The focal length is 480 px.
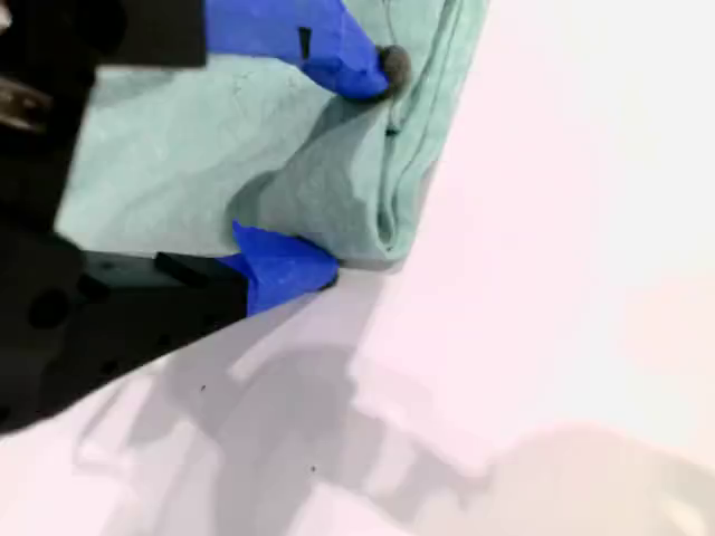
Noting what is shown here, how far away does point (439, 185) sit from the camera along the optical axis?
14.4cm

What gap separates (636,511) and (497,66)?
0.131 metres

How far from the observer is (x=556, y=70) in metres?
0.138

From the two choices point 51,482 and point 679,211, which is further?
point 51,482

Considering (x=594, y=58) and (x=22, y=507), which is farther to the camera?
(x=22, y=507)

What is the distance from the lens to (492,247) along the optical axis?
0.134 m

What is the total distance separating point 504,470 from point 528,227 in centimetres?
6.8

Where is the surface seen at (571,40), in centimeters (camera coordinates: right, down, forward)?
(5.3, -6.7, 13.8)

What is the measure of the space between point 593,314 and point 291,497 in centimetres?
10.2

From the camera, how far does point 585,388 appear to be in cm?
11.6

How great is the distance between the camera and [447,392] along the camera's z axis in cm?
13.0

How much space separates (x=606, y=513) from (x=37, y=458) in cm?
20.2

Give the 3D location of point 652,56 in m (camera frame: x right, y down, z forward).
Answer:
(0.070, -0.058, 0.128)

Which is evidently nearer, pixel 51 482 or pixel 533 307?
pixel 533 307

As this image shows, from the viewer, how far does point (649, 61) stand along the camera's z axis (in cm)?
12.8

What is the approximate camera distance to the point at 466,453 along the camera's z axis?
0.125m

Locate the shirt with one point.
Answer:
[168,156]

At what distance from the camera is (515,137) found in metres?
0.138
